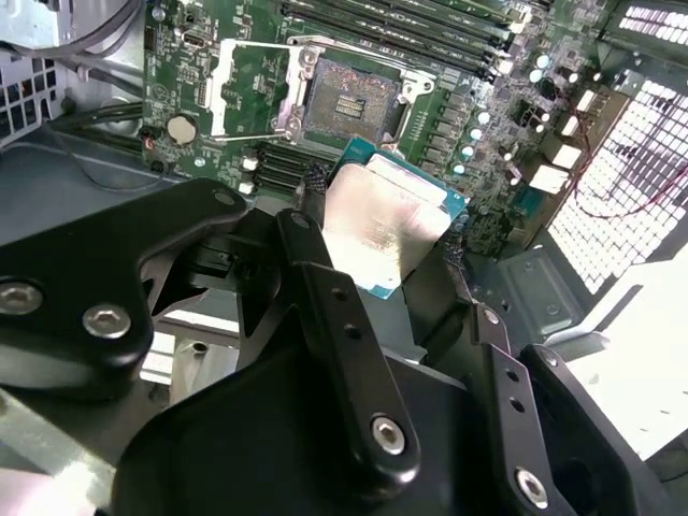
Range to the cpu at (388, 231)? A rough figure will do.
I'd estimate 6 inches.
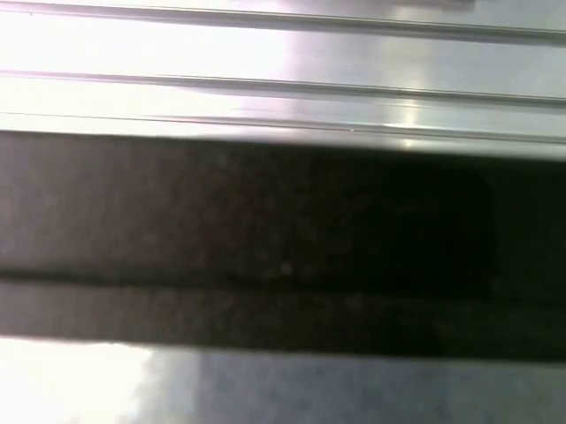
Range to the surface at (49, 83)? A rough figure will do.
I'd estimate 8 inches.
